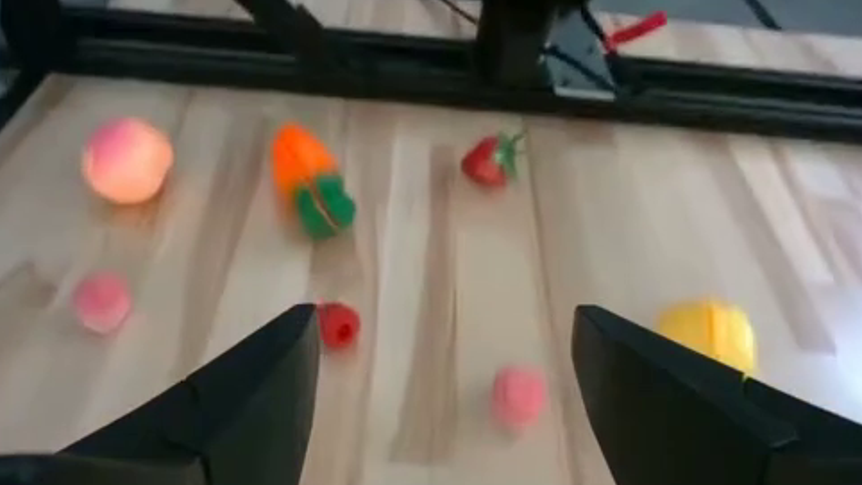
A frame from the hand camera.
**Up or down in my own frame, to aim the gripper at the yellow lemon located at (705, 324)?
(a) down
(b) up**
(a) down

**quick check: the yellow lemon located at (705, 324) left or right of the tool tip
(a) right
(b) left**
(a) right

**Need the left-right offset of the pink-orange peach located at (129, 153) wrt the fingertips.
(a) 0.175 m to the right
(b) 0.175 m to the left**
(b) 0.175 m to the left

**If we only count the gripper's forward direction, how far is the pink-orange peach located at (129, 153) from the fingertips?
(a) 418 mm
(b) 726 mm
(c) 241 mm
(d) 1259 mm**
(c) 241 mm

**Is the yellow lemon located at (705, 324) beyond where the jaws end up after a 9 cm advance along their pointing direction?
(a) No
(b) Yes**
(b) Yes

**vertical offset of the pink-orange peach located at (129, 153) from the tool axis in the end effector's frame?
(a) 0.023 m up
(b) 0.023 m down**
(b) 0.023 m down

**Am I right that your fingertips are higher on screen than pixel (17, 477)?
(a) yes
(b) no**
(a) yes

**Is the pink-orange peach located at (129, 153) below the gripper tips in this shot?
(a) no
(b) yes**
(a) no

